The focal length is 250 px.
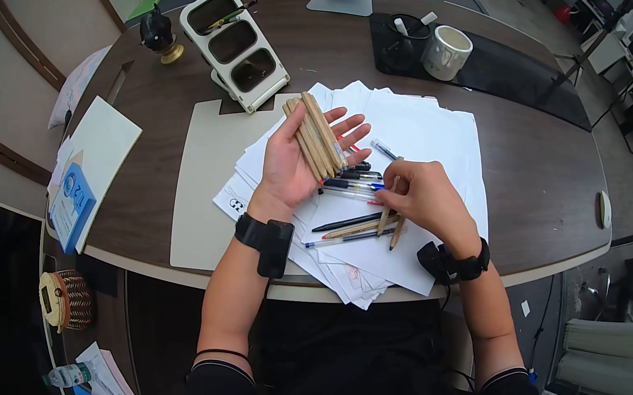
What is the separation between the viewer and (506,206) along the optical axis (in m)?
0.37

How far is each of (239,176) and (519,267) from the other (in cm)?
54.9

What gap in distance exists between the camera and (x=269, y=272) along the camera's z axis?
289 mm

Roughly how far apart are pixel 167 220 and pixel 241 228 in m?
0.18

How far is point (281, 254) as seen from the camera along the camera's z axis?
285 mm

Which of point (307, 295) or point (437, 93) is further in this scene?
point (437, 93)

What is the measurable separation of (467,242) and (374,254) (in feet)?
0.46

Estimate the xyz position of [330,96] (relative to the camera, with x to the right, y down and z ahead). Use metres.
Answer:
(0.024, -0.180, 0.419)

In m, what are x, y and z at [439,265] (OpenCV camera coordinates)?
(0.163, 0.091, 0.297)

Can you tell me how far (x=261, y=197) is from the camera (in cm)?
30.8

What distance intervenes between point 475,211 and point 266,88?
42.3cm

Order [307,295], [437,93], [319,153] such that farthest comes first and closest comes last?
[437,93] → [307,295] → [319,153]

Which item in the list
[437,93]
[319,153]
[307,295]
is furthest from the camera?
[437,93]

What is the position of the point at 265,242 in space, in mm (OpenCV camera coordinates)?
(-62, 53, 293)

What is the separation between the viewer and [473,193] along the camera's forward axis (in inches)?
14.54

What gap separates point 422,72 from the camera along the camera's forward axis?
0.45 m

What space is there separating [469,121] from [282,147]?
1.160 feet

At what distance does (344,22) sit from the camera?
0.51m

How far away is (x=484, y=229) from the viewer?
359mm

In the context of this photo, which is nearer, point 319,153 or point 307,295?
point 319,153

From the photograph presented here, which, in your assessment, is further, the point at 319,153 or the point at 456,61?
the point at 456,61

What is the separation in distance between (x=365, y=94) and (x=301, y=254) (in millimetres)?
293

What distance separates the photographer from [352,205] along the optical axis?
1.227 ft
